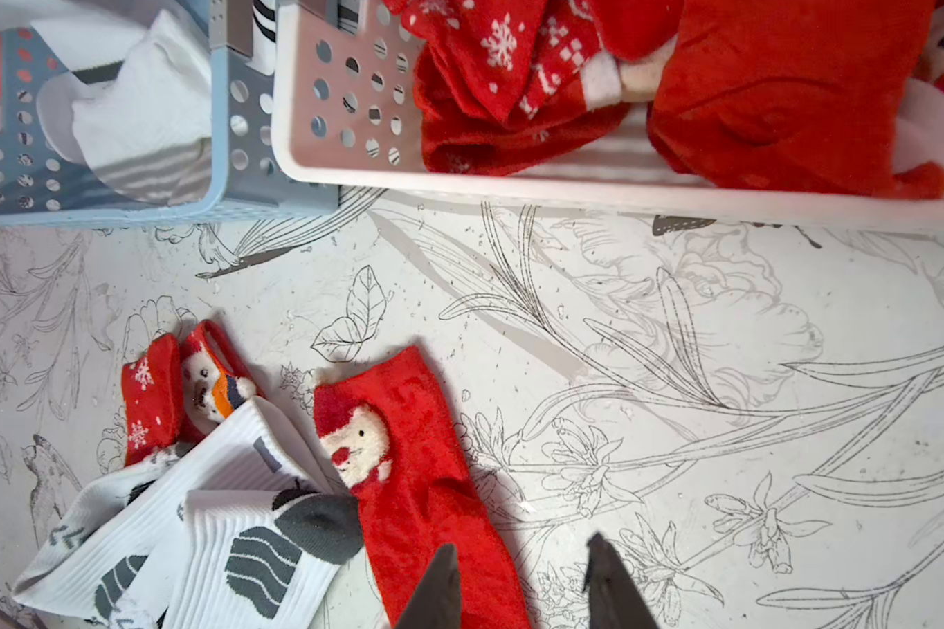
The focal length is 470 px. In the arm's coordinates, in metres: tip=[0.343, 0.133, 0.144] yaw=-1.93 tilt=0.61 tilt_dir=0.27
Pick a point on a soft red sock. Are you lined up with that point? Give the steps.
Soft red sock: at (446, 517)
Going straight down, the gripper lands at: (635, 426)
Error right in the image ≈ -0.096 m
Error up in the image ≈ -0.050 m
Image right, in the arm's axes = (cos(yaw), sin(yaw)) = (cos(-1.93), sin(-1.93)) = (-0.352, -0.936)
Image up, in the arm's axes = (-sin(yaw), cos(yaw)) = (0.936, -0.352)
Move = error right × image right + error up × image up = -0.096 × (-0.352, -0.936) + (-0.050) × (0.936, -0.352) = (-0.013, 0.107) m
New position = tip + move = (0.343, 0.133) + (-0.013, 0.107) = (0.330, 0.240) m
Distance to move = √((-0.013)² + 0.107²) = 0.108 m
Lined up (within 0.02 m)? 0.108 ≥ 0.02, so no
